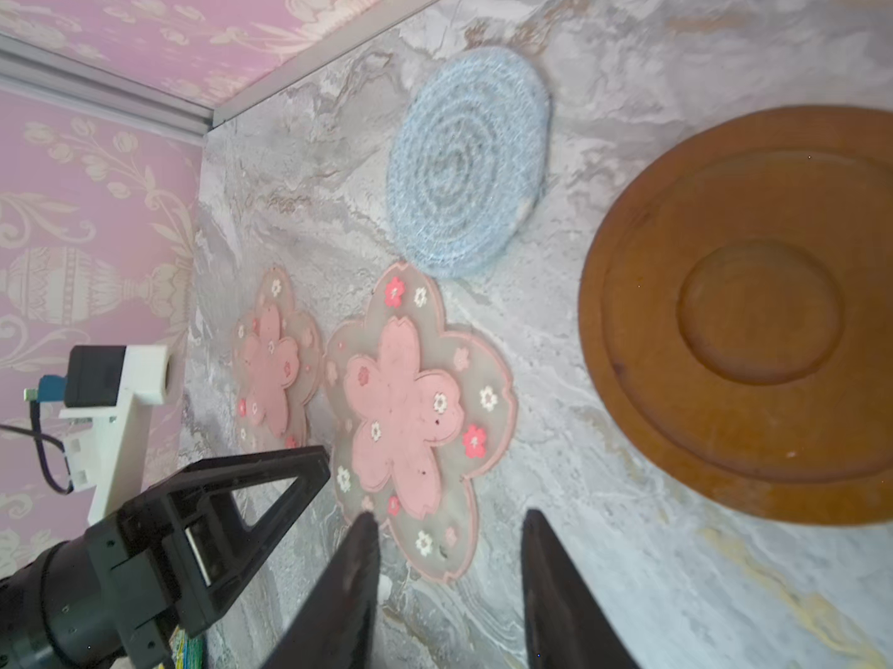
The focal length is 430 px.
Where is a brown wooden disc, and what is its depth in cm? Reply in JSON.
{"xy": [814, 280], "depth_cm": 11.9}
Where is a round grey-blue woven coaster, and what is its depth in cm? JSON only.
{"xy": [470, 149], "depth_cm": 20.6}
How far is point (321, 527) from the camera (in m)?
0.290
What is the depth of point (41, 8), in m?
0.358
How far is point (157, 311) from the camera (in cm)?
54.0
